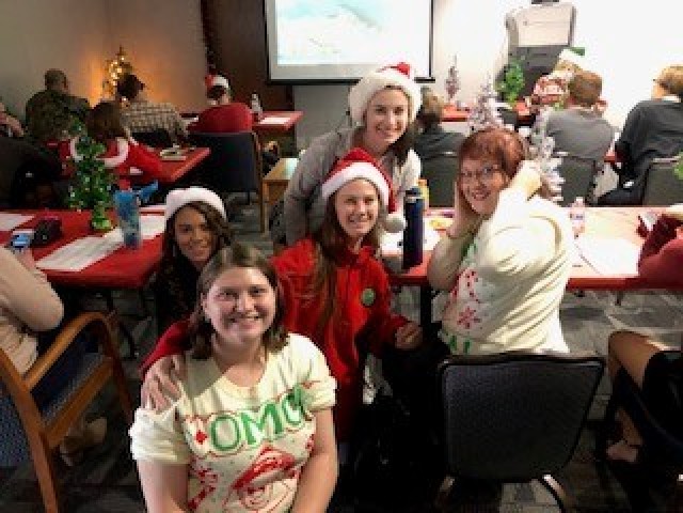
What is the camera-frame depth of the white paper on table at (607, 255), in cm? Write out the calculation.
Edges: (576, 244), (640, 250)
Real size parallel to the image plane ≈ 24.1 cm
Apparent size = sqrt((640 - 576)^2 + (250 - 244)^2) = 64 px
Focal length ≈ 600 px
Distance = focal length * real size / apparent size = 600 * 24.1 / 64 = 225.9 cm
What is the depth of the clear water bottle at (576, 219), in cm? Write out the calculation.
Edges: (577, 196), (577, 237)
Real size parallel to the image plane ≈ 16.7 cm
Apparent size = 237 - 196 = 41 px
Distance = focal length * real size / apparent size = 600 * 16.7 / 41 = 244.4 cm
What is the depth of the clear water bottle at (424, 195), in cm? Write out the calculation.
Edges: (419, 178), (428, 212)
Real size parallel to the image plane ≈ 15.3 cm
Apparent size = sqrt((428 - 419)^2 + (212 - 178)^2) = 35 px
Distance = focal length * real size / apparent size = 600 * 15.3 / 35 = 262.3 cm
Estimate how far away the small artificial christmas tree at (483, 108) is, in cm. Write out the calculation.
Edges: (487, 79), (486, 127)
Real size parallel to the image plane ≈ 28.1 cm
Apparent size = sqrt((487 - 486)^2 + (127 - 79)^2) = 48 px
Distance = focal length * real size / apparent size = 600 * 28.1 / 48 = 351.2 cm
